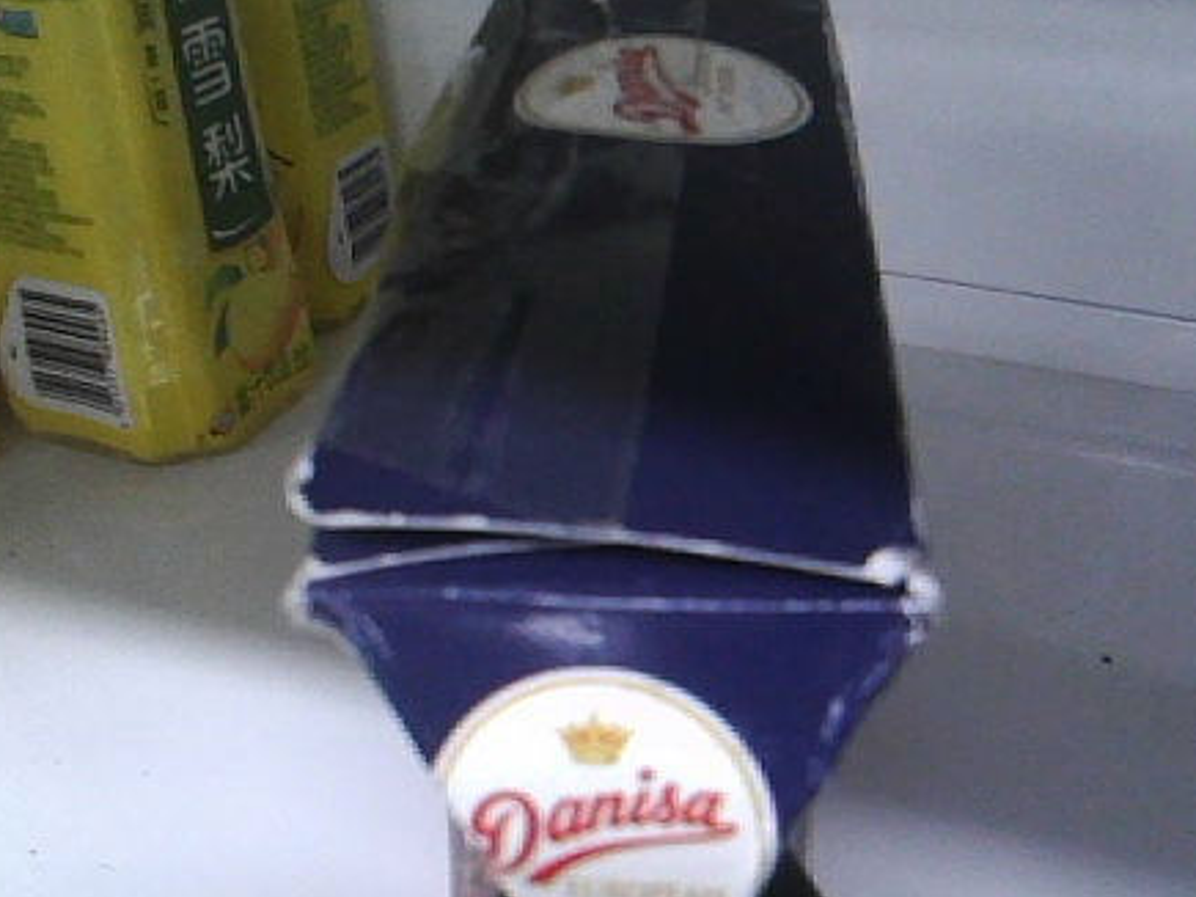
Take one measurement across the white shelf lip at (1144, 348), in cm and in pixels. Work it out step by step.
Physical size ≈ 1.8 cm
Edges: (1138, 384), (1150, 314)
Apparent size = √((1150 − 1138)² + (384 − 314)²) = 71 px
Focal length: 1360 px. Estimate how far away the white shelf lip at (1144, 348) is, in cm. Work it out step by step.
Distance from the camera = focal length × physical size ÷ apparent size = 1360 × 1.8 ÷ 71 = 34.5 cm
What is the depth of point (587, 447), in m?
0.089
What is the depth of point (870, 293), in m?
0.103
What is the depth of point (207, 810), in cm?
22.7
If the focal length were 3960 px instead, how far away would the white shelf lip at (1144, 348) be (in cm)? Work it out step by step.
Distance from the camera = focal length × physical size ÷ apparent size = 3960 × 1.8 ÷ 71 = 100.4 cm
